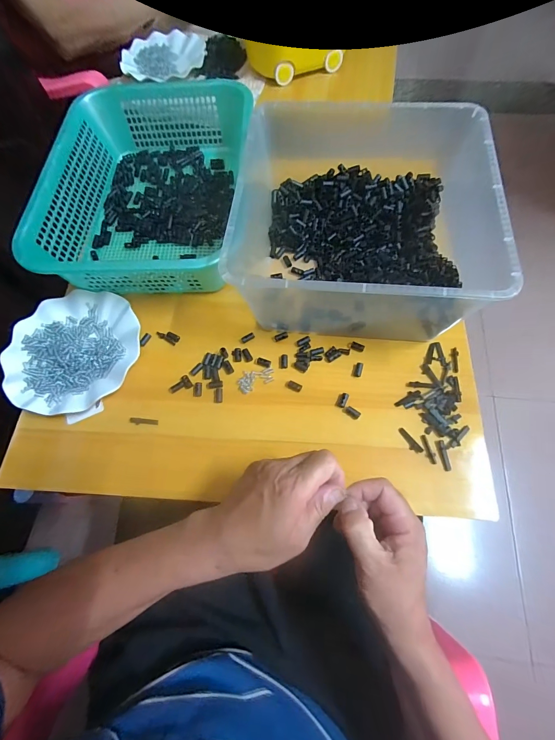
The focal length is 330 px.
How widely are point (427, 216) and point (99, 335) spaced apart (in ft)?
1.679

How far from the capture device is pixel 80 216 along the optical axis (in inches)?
20.70

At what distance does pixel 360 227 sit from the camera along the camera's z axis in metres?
0.497

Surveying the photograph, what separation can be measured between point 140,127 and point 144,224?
8.40 inches

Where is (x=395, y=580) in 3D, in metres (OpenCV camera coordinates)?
(0.096, 0.170, 0.266)

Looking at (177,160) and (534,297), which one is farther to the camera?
(534,297)

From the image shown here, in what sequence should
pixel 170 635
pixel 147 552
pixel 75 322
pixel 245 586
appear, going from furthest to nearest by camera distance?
pixel 75 322 > pixel 245 586 > pixel 170 635 > pixel 147 552

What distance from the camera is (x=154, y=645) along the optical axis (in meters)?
0.369

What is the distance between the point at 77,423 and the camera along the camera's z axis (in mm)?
430

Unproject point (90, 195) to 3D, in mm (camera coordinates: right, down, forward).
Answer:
(-313, -291, 551)

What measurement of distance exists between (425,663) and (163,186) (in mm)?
711

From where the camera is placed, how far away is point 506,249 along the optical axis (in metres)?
0.331

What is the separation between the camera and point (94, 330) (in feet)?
1.572

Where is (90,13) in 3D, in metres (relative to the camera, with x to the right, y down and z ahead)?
(-0.410, -0.781, 0.722)

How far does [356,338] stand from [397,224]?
0.613ft

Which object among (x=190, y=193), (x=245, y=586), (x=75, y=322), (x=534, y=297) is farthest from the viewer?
(x=534, y=297)

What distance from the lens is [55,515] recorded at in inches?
32.09

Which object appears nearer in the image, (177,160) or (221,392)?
(221,392)

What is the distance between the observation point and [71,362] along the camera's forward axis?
1.454 feet

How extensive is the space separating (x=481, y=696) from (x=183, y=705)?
281mm

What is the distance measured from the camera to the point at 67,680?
387 mm

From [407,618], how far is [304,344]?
12.18 inches

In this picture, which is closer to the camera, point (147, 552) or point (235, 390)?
point (147, 552)
